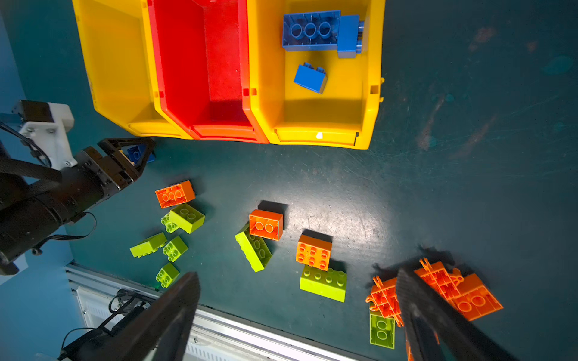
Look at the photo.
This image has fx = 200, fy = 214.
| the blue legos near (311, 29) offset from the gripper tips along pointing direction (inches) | 8.1 |
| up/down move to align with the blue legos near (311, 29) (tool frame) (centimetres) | up by 11.4 |
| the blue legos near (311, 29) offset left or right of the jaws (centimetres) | right by 2.6 |
